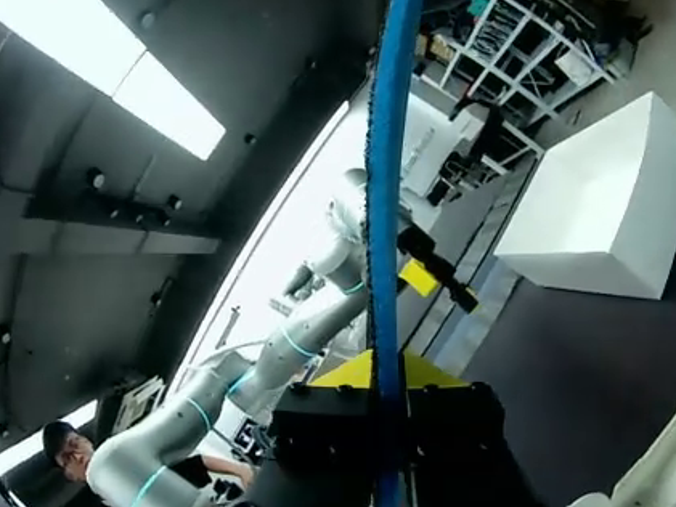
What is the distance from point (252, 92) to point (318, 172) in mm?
1552

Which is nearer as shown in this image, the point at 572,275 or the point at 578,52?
the point at 572,275

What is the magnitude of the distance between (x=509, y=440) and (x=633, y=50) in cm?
352.0

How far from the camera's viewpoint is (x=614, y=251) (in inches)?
12.07

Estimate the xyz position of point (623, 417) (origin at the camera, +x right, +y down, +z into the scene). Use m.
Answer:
(0.346, 0.224, 0.274)

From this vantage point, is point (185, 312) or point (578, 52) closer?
point (578, 52)

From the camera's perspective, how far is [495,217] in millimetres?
1268

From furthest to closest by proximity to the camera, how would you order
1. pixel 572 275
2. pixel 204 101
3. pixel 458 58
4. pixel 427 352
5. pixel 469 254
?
pixel 458 58, pixel 204 101, pixel 469 254, pixel 427 352, pixel 572 275

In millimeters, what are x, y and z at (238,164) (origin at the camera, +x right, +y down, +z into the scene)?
(-1524, -1299, 4804)

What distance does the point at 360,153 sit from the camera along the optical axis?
4.79m

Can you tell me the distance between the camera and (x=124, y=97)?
126.5cm

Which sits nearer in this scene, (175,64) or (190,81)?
(175,64)

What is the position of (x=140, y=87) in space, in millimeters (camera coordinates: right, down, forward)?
(-1019, -780, 1321)

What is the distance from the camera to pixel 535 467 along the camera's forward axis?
0.37 meters

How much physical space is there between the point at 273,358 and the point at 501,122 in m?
3.43

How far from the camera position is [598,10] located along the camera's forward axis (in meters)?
1.97

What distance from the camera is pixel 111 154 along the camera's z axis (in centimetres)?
239.9

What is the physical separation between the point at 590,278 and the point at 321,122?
4828 millimetres

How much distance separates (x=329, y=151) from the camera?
4.86 meters

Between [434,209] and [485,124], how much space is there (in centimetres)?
124.8

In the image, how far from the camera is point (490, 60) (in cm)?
314.7

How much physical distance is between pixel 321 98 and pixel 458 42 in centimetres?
225.9

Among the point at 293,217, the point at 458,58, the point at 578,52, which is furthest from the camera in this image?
the point at 293,217
